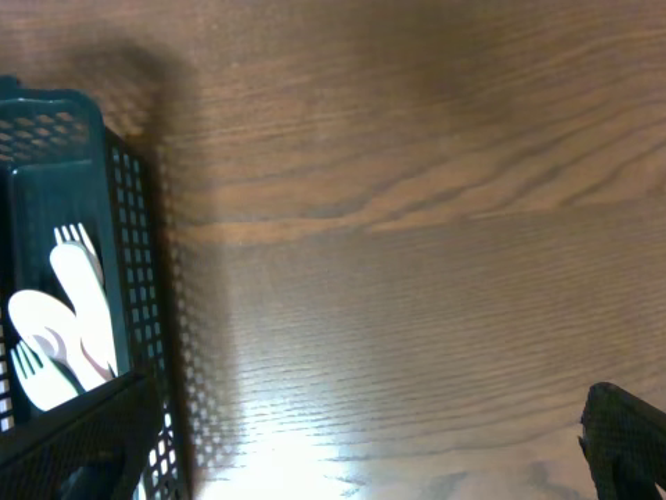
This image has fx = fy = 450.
Input: How far off is the white utensil at x=49, y=389 from the hand's fingertips?
Output: Approx. 11.4 inches.
Input: How much more forward travel do the fingers need to be level with the black basket at x=33, y=171?
Output: Approx. 9.4 inches.
Input: How far to the left or right of where the gripper is pointing is the black basket at x=33, y=171?
Output: 9.4 inches to the left.
